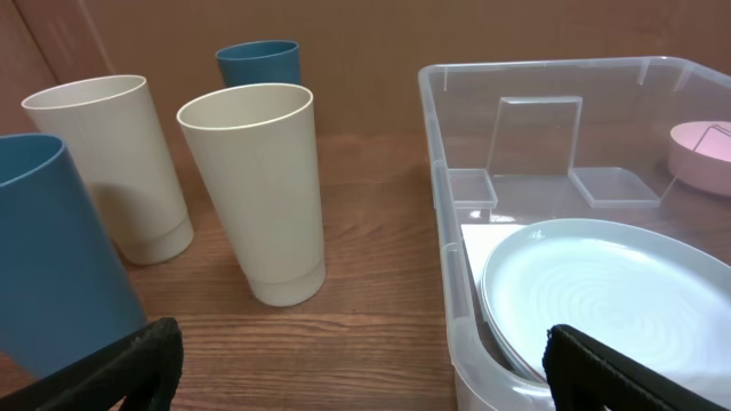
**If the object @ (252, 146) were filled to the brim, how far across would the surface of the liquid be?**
82 millimetres

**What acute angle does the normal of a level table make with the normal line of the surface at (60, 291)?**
88°

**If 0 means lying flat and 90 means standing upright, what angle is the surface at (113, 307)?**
86°

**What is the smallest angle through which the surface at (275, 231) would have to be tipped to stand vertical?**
4°

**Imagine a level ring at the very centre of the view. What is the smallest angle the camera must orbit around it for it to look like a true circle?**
56°

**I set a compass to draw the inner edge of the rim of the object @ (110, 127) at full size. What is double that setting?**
75 millimetres

